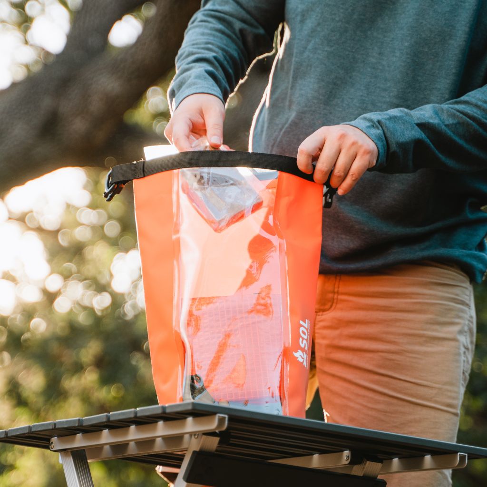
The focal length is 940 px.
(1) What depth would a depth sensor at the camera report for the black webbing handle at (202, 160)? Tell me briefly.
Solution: Maybe 1.19 m.
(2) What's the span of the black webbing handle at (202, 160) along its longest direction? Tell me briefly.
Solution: It comes to about 0.28 m.
